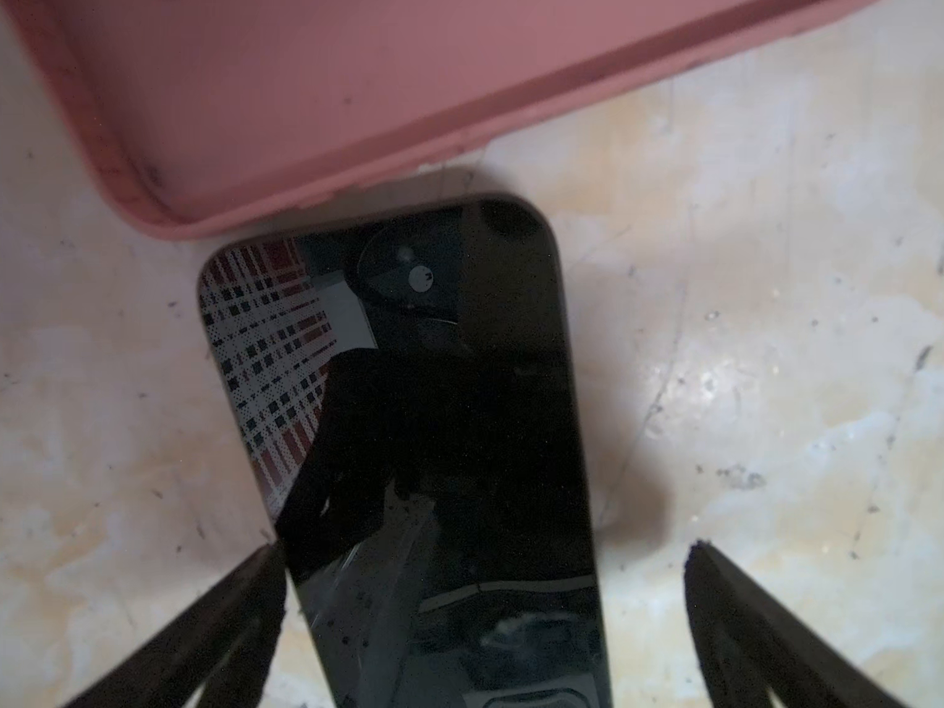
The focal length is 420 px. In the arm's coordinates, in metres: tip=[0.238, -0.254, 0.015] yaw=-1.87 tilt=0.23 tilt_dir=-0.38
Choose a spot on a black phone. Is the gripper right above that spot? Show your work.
Black phone: pixel (430, 416)
Going straight down, the gripper lands at: (481, 542)
Gap right in the picture ≈ -0.011 m
Gap up in the picture ≈ 0.032 m
Picture right, in the arm's axes = (cos(yaw), sin(yaw)) = (cos(-1.87), sin(-1.87)) = (-0.295, -0.956)
Picture up, in the arm's axes = (-sin(yaw), cos(yaw)) = (0.956, -0.295)
Move = gap right · picture right + gap up · picture up = -0.011 · (-0.295, -0.956) + 0.032 · (0.956, -0.295) = (0.034, 0.001) m
Target = tip + move = (0.238, -0.254) + (0.034, 0.001) = (0.272, -0.253) m
Distance to move = √(0.034² + 0.001²) = 0.034 m
Lined up (within 0.02 m)? 0.034 ≥ 0.02, so no
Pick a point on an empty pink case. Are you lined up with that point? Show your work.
Empty pink case: pixel (333, 82)
Going straight down, the gripper lands at: (481, 542)
Gap right in the picture ≈ -0.027 m
Gap up in the picture ≈ 0.095 m
Picture right, in the arm's axes = (cos(yaw), sin(yaw)) = (cos(-1.87), sin(-1.87)) = (-0.295, -0.956)
Picture up, in the arm's axes = (-sin(yaw), cos(yaw)) = (0.956, -0.295)
Move = gap right · picture right + gap up · picture up = -0.027 · (-0.295, -0.956) + 0.095 · (0.956, -0.295) = (0.099, -0.002) m
Target = tip + move = (0.238, -0.254) + (0.099, -0.002) = (0.337, -0.256) m
Distance to move = √(0.099² + (-0.002)²) = 0.099 m
Lined up (within 0.02 m)? 0.099 ≥ 0.02, so no
